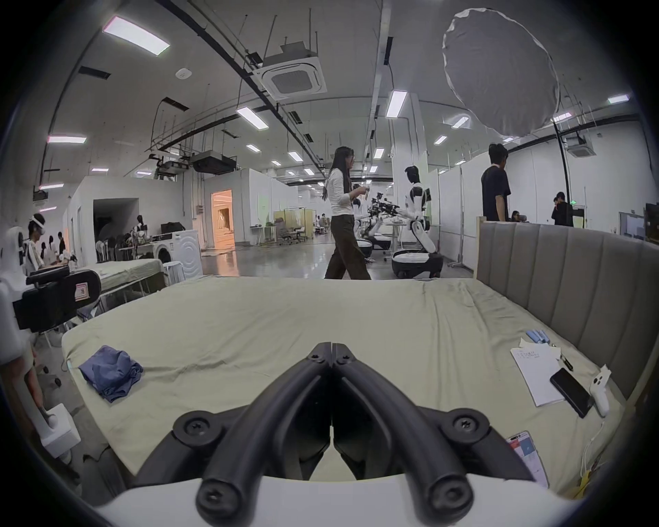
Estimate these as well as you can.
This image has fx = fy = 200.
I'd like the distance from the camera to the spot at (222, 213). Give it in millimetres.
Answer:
7355 millimetres
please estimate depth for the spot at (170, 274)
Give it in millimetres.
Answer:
2008 millimetres
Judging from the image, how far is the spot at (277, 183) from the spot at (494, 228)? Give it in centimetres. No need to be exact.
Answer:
854 centimetres
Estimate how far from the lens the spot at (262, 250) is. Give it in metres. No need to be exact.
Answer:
6.16 metres
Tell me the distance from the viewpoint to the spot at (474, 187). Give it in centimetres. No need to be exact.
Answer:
231 centimetres
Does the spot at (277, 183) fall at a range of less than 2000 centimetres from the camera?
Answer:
yes
